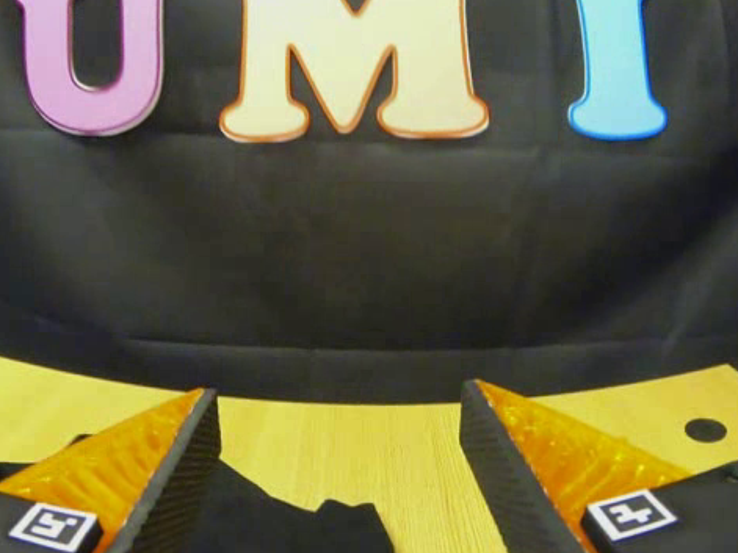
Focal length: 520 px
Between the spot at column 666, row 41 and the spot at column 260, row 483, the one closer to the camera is the spot at column 260, row 483.
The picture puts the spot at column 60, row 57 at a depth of 59 cm.
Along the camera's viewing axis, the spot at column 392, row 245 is 70 cm out.
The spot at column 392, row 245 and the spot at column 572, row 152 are 29 cm apart.
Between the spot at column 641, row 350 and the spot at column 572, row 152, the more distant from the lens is the spot at column 641, row 350.
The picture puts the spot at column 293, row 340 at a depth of 75 cm.
